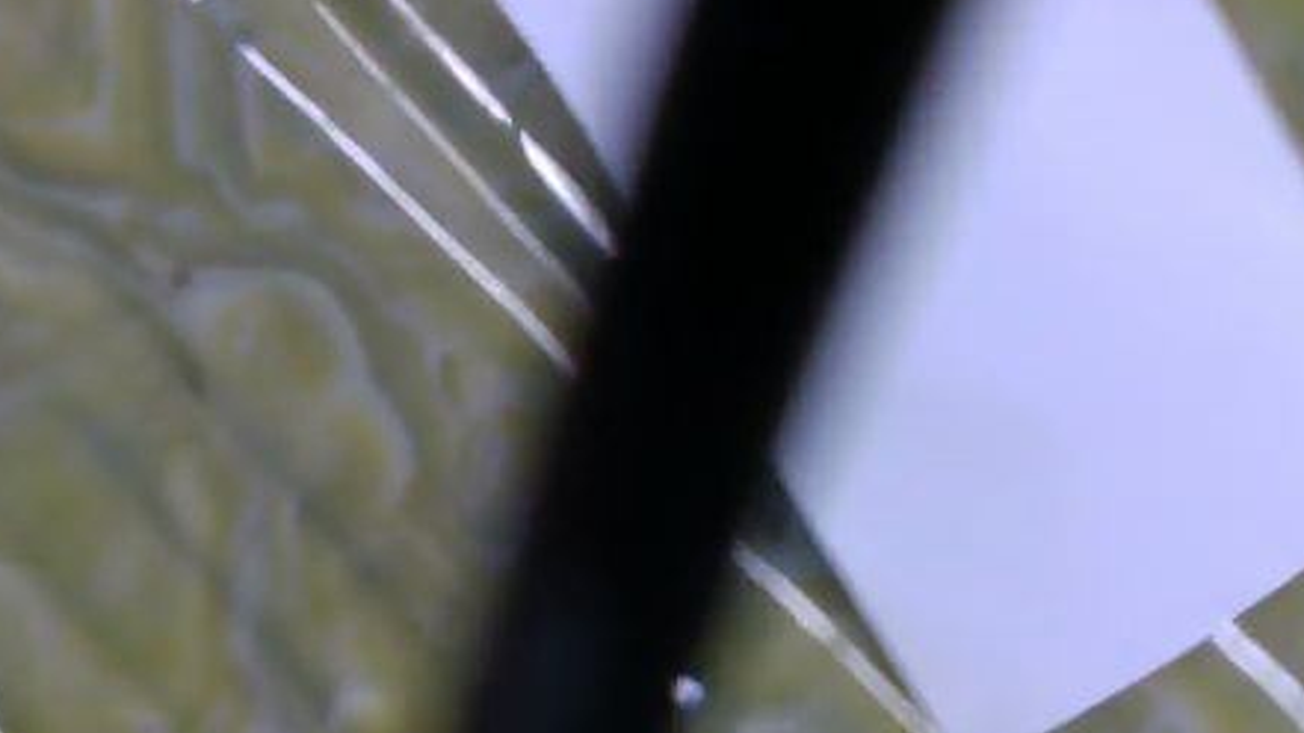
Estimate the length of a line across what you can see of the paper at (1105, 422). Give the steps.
True span ~ 19.6 cm
Endpoints: (925, 118), (1223, 622)
Apparent span = sqrt((1223 - 925)**2 + (622 - 118)**2) = 586 px
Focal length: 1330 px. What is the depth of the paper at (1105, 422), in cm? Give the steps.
Depth = focal length * true span / apparent span = 1330 * 19.6 / 586 = 44.5 cm
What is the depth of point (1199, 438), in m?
0.450
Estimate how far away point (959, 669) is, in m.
0.446
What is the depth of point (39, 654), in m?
0.436
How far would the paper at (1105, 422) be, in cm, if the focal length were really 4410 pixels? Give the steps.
Depth = focal length * true span / apparent span = 4410 * 19.6 / 586 = 147.5 cm
